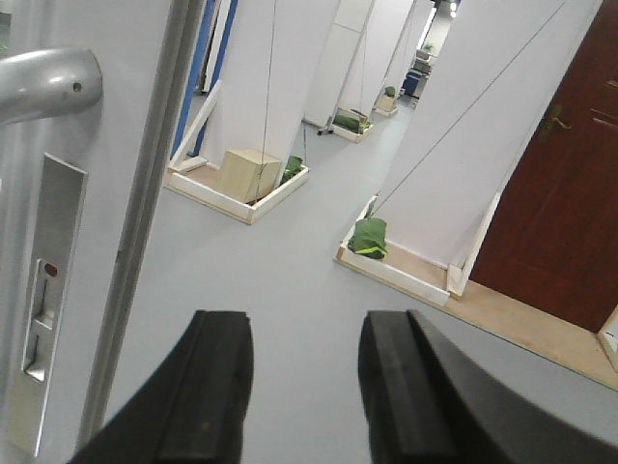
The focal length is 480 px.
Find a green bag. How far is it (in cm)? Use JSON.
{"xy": [368, 242], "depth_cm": 247.0}
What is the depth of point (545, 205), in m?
2.604
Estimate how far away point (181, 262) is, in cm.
204.2
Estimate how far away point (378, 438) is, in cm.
9.4
